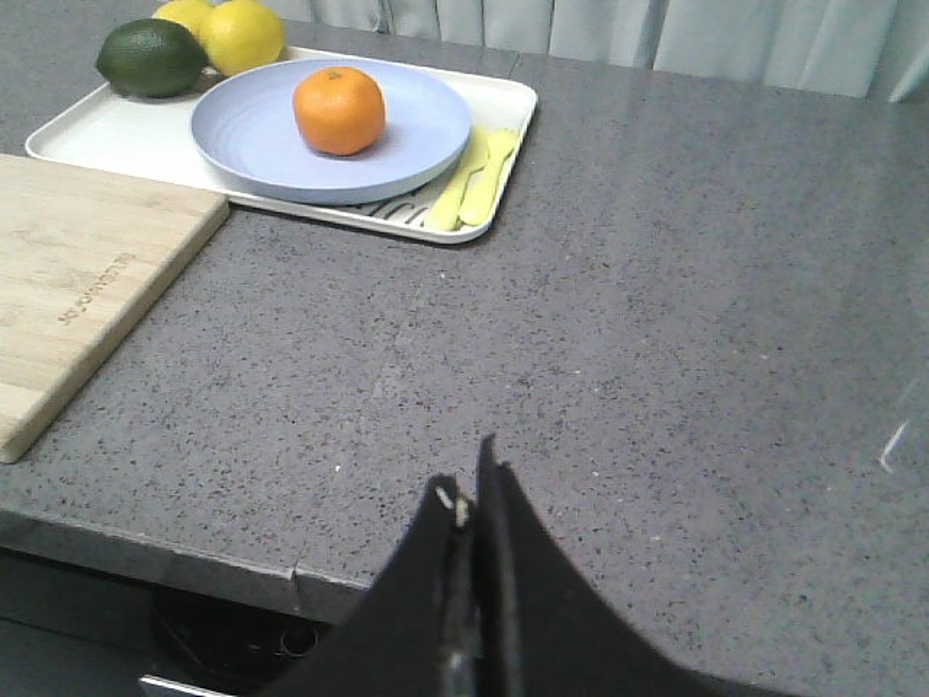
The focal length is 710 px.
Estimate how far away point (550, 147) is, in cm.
63.0
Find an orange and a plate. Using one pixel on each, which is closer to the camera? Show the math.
Orange: at (340, 112), depth ≈ 54.7 cm
Plate: at (243, 127), depth ≈ 61.2 cm
Depths: 54.7 < 61.2
Answer: orange
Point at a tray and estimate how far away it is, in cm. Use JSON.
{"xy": [111, 131], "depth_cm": 60.6}
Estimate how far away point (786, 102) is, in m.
0.714
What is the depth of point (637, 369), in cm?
43.4
